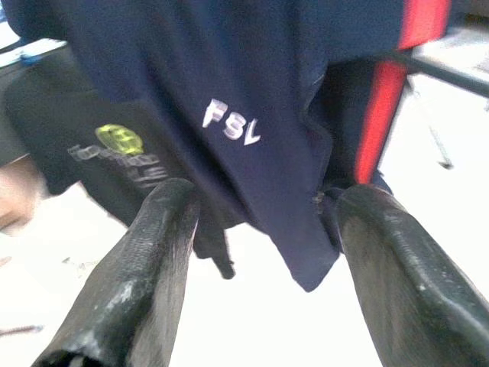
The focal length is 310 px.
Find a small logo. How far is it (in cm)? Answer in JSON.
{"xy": [118, 138], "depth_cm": 51.2}
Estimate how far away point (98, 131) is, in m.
0.515
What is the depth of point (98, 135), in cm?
52.5
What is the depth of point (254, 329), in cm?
81.3
